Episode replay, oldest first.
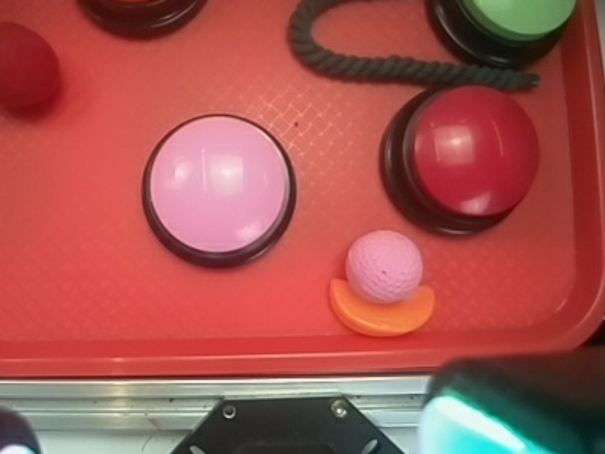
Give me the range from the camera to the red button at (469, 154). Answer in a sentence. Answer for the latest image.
It's roughly 27.0 centimeters from the lens.
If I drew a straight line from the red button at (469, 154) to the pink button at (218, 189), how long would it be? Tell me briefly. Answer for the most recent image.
13.2 centimeters
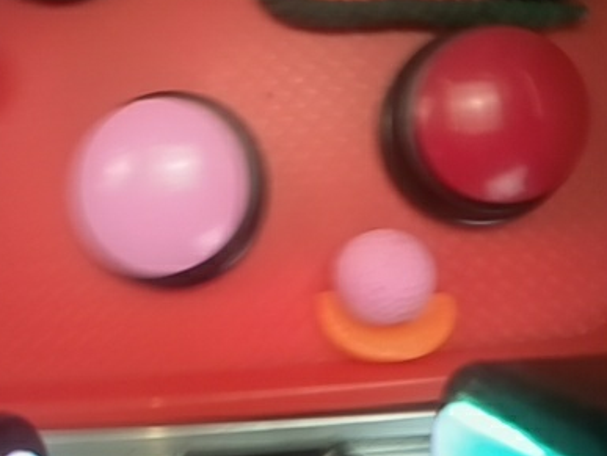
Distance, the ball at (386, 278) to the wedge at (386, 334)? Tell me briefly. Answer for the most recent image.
~3.2 centimeters
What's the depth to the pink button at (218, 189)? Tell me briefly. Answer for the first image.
Depth: 25.3 centimeters.
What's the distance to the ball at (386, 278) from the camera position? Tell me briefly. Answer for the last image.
20.3 centimeters from the camera.
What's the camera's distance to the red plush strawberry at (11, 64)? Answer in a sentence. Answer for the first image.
It's about 25.0 centimeters away.
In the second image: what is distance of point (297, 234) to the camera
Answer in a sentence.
It's 23.7 centimeters away.
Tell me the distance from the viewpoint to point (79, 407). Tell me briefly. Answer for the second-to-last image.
Around 25.9 centimeters.
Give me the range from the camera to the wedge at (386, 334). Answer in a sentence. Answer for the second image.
It's 22.2 centimeters away.
